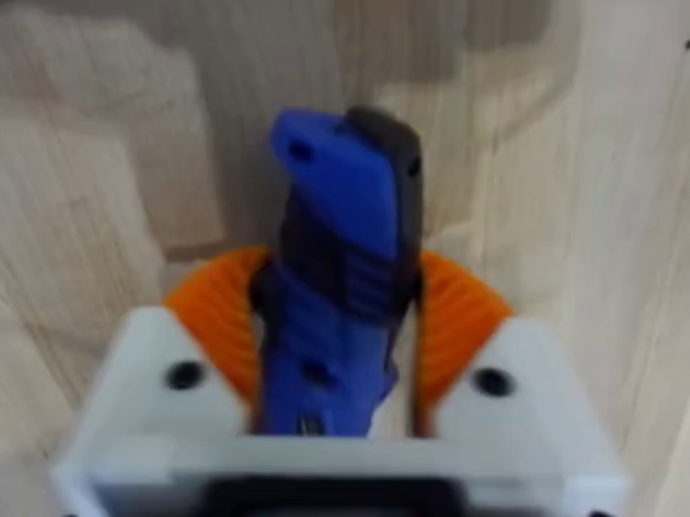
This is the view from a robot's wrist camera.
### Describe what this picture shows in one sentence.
A blurry close-up shows a blue and black handheld object between the orange, ridged fingers of a white gripper, above a light wooden surface.

### I'd like to know which is nearer the camera: the point at pixel x=327, y=259 or pixel x=623, y=239.
the point at pixel x=327, y=259

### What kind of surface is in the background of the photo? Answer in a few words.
A light wooden surface

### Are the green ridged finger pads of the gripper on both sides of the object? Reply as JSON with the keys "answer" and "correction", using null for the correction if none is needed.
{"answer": "yes, there is a pad on each side", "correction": "the finger pads are orange, not green"}

### Which is closer to where the photo was taken from, pixel x=262, y=101 or pixel x=603, y=418?
pixel x=262, y=101

### Depth-wise, pixel x=503, y=293 or pixel x=641, y=389: which comes first?
pixel x=503, y=293

